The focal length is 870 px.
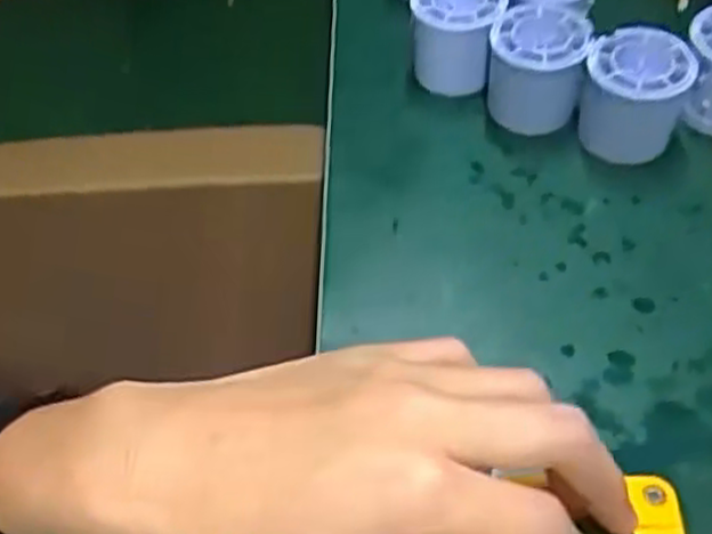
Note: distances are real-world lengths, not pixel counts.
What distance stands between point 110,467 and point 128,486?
0.01m

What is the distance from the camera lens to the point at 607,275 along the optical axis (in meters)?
0.45

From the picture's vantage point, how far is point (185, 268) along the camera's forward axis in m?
1.02

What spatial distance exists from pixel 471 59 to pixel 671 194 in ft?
0.46

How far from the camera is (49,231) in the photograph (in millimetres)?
1008

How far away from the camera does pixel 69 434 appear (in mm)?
283

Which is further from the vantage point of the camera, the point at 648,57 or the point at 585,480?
the point at 648,57

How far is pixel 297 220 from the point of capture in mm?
931

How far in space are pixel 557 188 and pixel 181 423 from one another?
0.29 metres

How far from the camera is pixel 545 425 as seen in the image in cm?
25.9

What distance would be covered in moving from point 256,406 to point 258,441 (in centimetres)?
1.7

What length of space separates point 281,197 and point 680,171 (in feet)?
1.63

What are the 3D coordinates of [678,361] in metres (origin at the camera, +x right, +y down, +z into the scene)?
(0.153, 0.045, 0.416)

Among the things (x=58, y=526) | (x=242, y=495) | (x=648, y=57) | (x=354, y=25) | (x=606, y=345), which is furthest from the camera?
(x=354, y=25)

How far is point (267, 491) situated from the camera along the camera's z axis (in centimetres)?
24.7

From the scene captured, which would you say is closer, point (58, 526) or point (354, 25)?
point (58, 526)

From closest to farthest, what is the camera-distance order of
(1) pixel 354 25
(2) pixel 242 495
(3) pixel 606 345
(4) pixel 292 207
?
(2) pixel 242 495, (3) pixel 606 345, (1) pixel 354 25, (4) pixel 292 207

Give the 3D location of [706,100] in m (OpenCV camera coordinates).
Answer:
(0.195, -0.092, 0.491)

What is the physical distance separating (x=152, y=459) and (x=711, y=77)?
1.219 ft

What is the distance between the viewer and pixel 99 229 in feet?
3.25

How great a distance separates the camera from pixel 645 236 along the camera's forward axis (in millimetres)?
469

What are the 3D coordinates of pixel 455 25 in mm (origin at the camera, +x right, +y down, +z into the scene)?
(58, -140, 510)

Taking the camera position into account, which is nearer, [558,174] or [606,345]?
[606,345]
